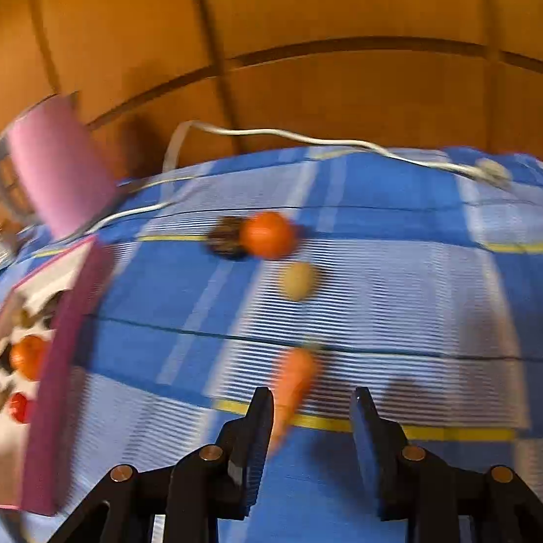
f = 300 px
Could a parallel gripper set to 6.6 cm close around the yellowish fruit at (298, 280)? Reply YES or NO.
YES
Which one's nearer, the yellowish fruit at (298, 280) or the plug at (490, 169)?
Should be the yellowish fruit.
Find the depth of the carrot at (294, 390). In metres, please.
I'd say 0.147 m.
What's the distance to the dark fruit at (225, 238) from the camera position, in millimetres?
Roughly 237 mm.
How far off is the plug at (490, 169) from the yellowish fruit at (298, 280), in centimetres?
About 25.1 cm.
